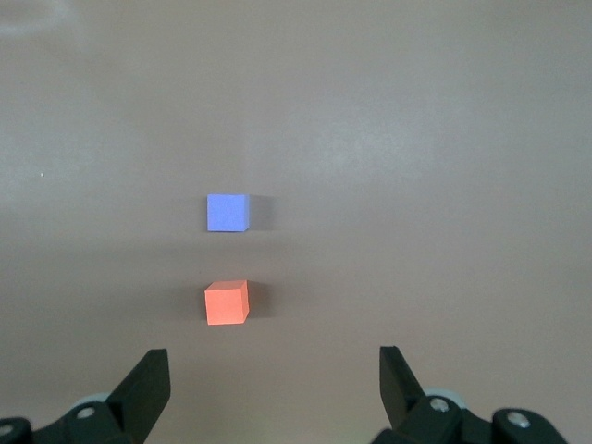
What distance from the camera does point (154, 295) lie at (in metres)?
0.67

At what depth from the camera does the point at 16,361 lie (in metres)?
0.69

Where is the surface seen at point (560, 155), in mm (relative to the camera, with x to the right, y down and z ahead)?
(458, -118, 620)

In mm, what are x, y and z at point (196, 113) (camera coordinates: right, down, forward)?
(-180, -195, 630)

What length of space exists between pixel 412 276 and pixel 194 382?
1.506ft

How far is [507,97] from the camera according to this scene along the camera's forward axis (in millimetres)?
613

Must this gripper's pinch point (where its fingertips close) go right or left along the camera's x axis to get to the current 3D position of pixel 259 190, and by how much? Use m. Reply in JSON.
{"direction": "left", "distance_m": 0.059}

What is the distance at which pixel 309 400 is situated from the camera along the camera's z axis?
26.88 inches

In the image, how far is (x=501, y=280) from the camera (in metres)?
0.65

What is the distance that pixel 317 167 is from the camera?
2.084ft

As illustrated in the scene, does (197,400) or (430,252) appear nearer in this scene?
(430,252)

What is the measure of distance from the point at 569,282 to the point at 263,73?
66.5 centimetres

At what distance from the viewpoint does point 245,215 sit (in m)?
0.60

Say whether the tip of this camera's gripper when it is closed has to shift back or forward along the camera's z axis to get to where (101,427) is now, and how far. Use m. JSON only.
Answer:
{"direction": "back", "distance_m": 0.067}

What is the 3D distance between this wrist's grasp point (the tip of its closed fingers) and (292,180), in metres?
0.49

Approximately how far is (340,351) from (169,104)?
0.55 meters

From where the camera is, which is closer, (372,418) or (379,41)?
(379,41)

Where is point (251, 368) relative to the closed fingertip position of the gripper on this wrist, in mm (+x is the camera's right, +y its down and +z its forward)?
(-79, 217, 515)

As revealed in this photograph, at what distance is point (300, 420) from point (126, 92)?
2.262ft

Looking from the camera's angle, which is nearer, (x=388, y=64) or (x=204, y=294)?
(x=388, y=64)

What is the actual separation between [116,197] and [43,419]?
468 millimetres

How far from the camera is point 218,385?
68.5 cm

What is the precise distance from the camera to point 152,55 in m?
0.62

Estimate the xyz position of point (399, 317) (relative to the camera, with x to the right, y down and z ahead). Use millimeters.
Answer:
(186, 174, 660)

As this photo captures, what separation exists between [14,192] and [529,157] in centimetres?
93.2
